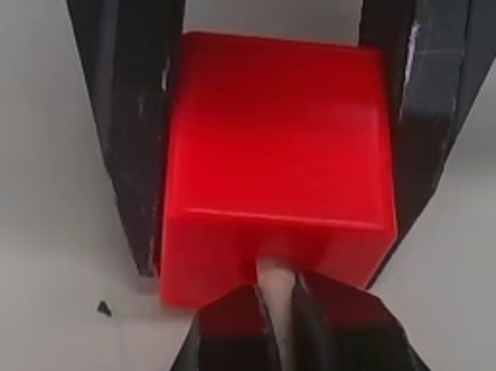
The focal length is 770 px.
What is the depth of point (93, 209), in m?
0.120
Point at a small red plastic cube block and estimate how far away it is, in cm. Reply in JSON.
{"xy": [278, 124], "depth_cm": 9.7}
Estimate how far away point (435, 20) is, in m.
0.098
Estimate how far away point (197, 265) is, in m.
0.100
